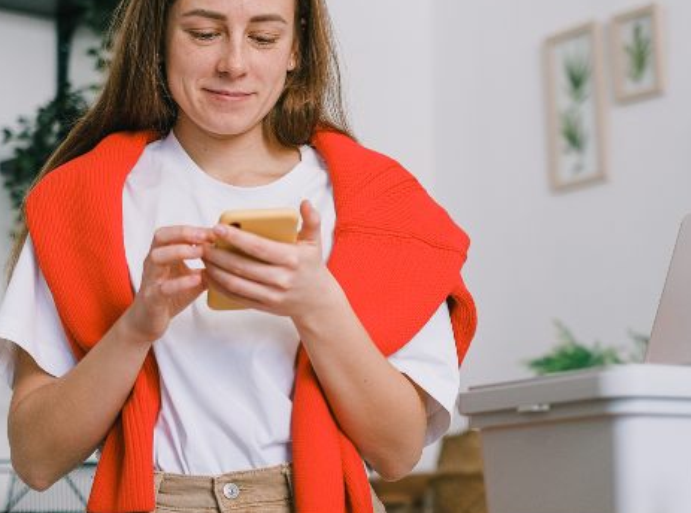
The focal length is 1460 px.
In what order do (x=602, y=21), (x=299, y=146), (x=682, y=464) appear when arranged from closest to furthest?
(x=682, y=464), (x=299, y=146), (x=602, y=21)

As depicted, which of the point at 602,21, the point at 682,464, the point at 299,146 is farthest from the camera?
the point at 602,21

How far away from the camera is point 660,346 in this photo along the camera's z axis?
1.33m

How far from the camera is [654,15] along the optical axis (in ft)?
10.4

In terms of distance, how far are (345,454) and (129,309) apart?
222mm

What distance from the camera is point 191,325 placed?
1.25m

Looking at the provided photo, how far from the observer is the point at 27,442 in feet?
4.01

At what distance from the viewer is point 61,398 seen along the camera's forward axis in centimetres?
119

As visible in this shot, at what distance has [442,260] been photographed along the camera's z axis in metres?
1.31

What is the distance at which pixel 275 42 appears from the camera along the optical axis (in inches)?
50.9

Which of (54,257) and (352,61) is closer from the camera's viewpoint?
(54,257)

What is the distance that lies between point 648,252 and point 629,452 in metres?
2.13

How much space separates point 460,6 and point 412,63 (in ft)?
0.63

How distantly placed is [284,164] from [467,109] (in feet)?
7.84

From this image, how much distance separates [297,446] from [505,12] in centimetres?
259

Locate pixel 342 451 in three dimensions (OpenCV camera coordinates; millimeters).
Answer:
(-2, 163, 1218)

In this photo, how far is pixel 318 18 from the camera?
136cm

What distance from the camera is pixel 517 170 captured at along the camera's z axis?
11.6 feet

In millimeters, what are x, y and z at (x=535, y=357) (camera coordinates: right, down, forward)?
(437, 232, 3365)

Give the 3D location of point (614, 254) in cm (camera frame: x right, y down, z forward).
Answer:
(59, 0, 323)

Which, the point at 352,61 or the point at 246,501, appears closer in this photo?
the point at 246,501

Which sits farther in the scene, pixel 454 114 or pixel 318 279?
pixel 454 114

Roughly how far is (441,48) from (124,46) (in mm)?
2557
